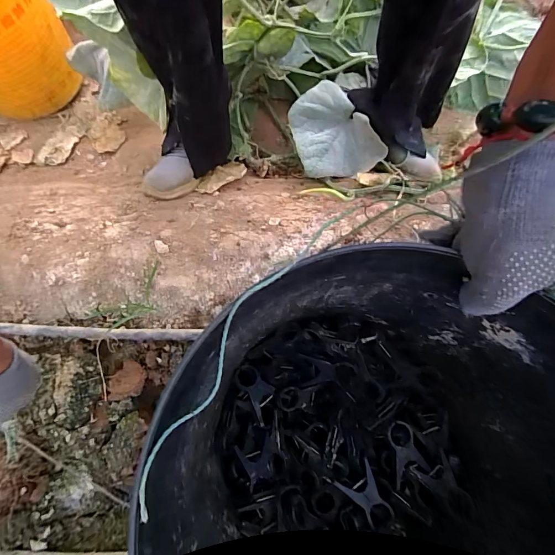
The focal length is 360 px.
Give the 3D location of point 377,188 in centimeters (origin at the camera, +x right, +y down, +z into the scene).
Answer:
(18.7, -16.6, 66.4)

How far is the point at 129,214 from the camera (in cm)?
65.4

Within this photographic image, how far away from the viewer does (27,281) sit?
21.91 inches

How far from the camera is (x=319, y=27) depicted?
0.807 m

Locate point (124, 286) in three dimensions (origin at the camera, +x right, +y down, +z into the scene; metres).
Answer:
(-0.244, 0.014, 0.565)

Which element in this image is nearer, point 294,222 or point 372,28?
point 294,222

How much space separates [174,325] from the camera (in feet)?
1.870

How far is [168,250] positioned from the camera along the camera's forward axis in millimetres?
577

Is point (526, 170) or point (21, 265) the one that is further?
point (21, 265)

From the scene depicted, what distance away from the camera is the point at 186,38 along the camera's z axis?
47.7 centimetres

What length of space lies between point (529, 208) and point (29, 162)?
3.149 ft

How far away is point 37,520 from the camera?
0.464 meters

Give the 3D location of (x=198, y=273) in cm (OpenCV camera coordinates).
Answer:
(-12.6, -0.7, 56.9)

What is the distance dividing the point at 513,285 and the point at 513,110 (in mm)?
86

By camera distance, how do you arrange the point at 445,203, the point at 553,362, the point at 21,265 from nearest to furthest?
the point at 553,362 < the point at 21,265 < the point at 445,203

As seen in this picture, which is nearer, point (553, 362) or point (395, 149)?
point (553, 362)

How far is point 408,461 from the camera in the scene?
1.213ft

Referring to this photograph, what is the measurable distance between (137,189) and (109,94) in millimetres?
227

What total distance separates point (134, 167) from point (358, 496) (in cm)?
75.0

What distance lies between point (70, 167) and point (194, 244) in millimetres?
442

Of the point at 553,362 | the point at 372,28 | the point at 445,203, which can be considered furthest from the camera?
the point at 372,28

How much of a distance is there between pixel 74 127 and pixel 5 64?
0.574 feet

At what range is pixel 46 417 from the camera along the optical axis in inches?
20.93
